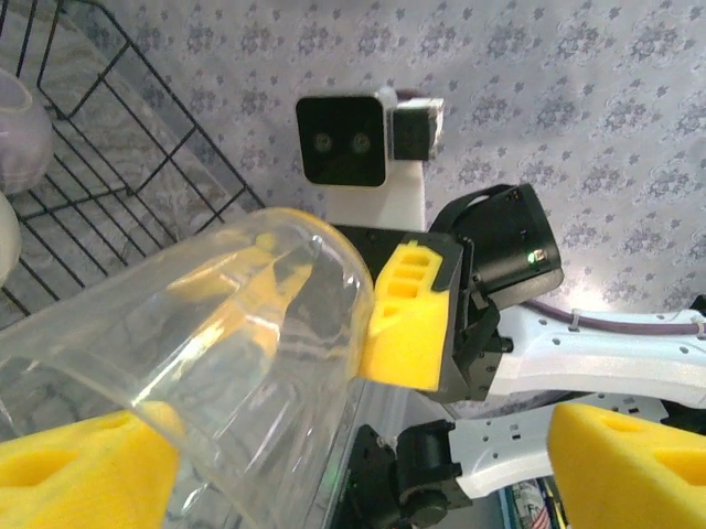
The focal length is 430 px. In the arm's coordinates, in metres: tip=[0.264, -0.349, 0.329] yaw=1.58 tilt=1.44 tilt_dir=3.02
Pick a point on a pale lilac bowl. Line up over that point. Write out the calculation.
Pale lilac bowl: pixel (21, 117)
Spot straight below the gripper: below the image
Error right in the image ≈ -0.173 m
Error up in the image ≈ 0.284 m
Image right, in the arm's axes = (cos(yaw), sin(yaw)) = (cos(1.58), sin(1.58)) = (-0.009, 1.000)
Image up, in the arm's axes = (-sin(yaw), cos(yaw)) = (-1.000, -0.009)
Move = error right · image right + error up · image up = -0.173 · (-0.009, 1.000) + 0.284 · (-1.000, -0.009) = (-0.282, -0.176) m
Goal = tip + move = (0.264, -0.349) + (-0.282, -0.176) = (-0.018, -0.525) m
Length of the move = √((-0.282)² + (-0.176)²) = 0.332 m
Lined up to begin with (within 0.02 m)? 0.332 ≥ 0.02, so no
